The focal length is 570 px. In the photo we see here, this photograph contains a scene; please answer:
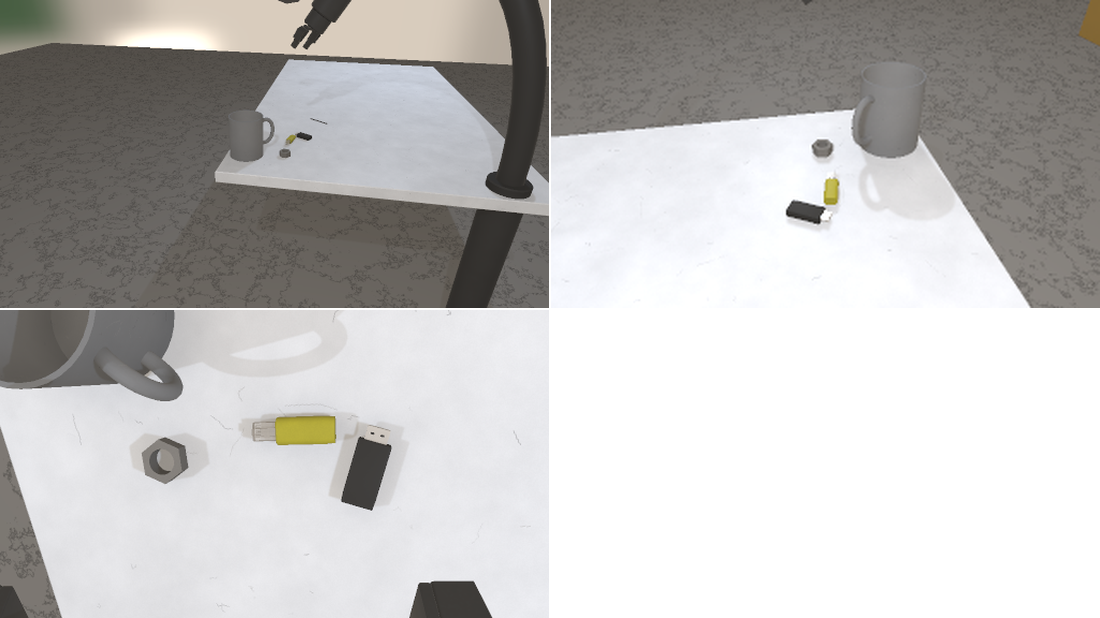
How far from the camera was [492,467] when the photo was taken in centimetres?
34.9

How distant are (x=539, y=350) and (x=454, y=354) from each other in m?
0.047

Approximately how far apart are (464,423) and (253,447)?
0.132 metres

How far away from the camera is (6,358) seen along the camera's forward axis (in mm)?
316

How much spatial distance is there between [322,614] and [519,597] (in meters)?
0.124

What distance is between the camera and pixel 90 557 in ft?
1.333

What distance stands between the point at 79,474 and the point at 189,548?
0.093 meters

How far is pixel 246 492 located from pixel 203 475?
0.031m

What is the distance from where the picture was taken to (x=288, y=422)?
0.354 meters

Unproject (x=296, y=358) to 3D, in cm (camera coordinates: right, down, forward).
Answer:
(1.4, -6.6, 35.9)

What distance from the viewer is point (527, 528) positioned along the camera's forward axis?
35.1cm

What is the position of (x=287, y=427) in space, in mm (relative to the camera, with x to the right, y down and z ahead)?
(8, -23, 354)

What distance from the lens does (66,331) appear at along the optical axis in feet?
1.240

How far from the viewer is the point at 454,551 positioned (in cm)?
36.1

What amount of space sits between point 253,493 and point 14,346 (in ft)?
0.559

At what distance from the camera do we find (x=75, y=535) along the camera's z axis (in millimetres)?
405

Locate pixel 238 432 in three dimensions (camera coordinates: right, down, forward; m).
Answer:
(-0.023, -0.020, 0.373)

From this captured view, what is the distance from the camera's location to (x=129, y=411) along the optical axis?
1.258 feet
